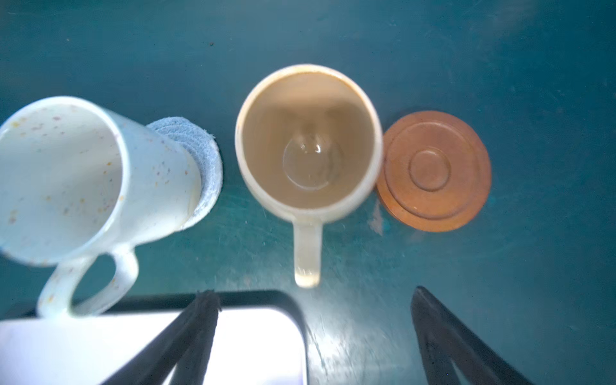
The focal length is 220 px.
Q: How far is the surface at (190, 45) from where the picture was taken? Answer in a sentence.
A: In this image, the depth of the surface at (190, 45) is roughly 9.5 inches.
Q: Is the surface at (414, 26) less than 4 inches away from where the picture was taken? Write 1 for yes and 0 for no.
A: 0
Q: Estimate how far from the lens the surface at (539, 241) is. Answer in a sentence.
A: The distance between the camera and the surface at (539, 241) comes out to 8.1 inches.
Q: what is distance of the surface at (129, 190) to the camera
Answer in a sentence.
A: From the viewpoint of this photo, the surface at (129, 190) is 4.8 inches away.
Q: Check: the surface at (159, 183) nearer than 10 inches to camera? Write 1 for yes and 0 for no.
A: 1
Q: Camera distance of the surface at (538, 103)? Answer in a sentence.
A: The estimated depth of the surface at (538, 103) from the camera is 8.7 inches.
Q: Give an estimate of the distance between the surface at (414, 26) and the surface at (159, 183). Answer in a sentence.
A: The distance separating the surface at (414, 26) and the surface at (159, 183) is roughly 11.1 inches.
